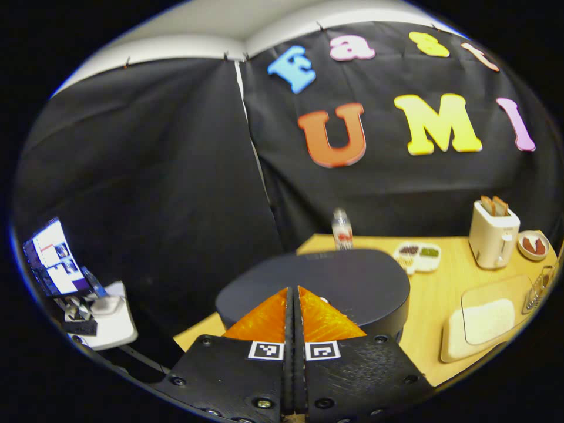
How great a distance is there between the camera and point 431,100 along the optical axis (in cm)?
43.1

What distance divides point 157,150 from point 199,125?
0.250 m

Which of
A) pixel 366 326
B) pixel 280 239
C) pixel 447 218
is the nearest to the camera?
pixel 366 326

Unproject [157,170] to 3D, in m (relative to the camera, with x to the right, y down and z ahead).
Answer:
(-0.541, -0.198, 0.662)

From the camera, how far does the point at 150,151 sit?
2.039 ft

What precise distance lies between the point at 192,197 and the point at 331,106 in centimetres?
77.8

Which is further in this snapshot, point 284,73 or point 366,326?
point 284,73

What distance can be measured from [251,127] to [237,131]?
9.2 centimetres

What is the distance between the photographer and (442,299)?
0.248m

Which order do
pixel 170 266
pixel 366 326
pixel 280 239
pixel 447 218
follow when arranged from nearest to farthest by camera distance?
pixel 366 326
pixel 447 218
pixel 170 266
pixel 280 239

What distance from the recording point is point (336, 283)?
0.550 feet

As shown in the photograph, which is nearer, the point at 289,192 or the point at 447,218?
the point at 447,218

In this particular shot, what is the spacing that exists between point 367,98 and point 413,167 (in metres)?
0.385

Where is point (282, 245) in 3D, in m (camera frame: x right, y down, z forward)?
(0.004, 0.226, 1.086)

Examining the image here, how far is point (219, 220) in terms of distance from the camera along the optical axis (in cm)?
87.0

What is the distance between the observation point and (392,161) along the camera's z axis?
611 mm

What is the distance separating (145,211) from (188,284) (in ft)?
1.428

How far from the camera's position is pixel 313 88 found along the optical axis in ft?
2.350

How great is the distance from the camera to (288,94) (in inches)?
31.08

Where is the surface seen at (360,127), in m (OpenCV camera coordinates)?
(0.315, -0.398, 0.651)

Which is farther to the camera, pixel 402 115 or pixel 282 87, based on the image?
pixel 282 87

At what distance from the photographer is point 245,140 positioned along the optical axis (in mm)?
932

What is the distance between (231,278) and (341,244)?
644 mm
